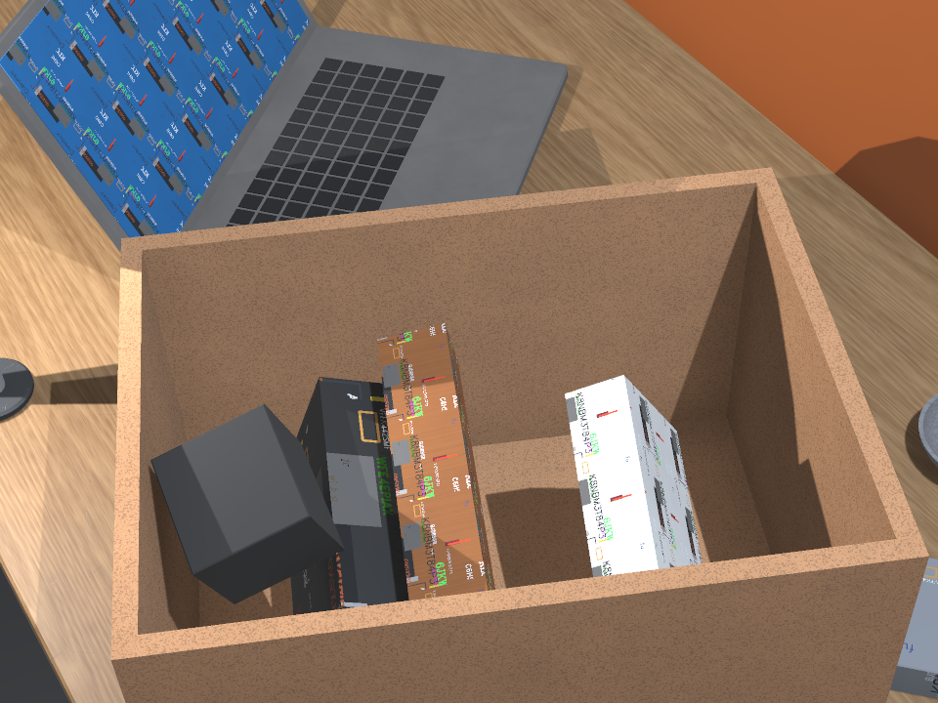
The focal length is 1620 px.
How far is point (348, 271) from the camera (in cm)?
100.3
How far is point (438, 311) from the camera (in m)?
1.038
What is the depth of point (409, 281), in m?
1.016
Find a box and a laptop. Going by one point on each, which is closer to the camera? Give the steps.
Box: pixel (433, 466), depth ≈ 92.4 cm
Laptop: pixel (263, 112), depth ≈ 139.2 cm
Compare the depths: 92.4 < 139.2
Closer to the camera: box
